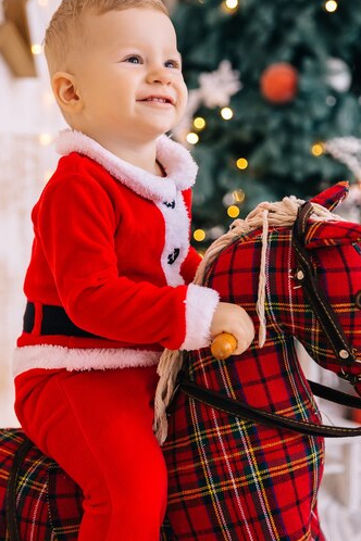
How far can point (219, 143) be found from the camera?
8.92 ft

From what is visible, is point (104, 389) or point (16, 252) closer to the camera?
point (104, 389)

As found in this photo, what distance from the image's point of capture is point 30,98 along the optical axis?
276 cm

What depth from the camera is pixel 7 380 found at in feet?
9.01

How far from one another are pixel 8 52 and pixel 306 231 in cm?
185

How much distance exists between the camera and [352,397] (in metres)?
1.05

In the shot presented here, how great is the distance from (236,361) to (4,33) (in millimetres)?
1756

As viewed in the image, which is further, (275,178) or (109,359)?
(275,178)

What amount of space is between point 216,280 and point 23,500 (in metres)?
0.44

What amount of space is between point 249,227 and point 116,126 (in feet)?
0.78

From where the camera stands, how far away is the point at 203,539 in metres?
1.04

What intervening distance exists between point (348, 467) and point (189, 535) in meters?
1.61

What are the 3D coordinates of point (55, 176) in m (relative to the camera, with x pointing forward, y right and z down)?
(1.06, -0.18, -0.13)

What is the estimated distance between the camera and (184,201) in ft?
4.01

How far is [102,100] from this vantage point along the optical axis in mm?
1048

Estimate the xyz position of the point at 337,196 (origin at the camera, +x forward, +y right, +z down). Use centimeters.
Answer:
(105, 22, -10)

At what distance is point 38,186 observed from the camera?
9.26 ft

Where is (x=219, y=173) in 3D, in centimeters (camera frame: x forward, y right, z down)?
(271, 14, -35)

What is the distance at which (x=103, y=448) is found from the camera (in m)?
1.02

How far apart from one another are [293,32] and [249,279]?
1758 mm

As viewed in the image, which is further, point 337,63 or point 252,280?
point 337,63
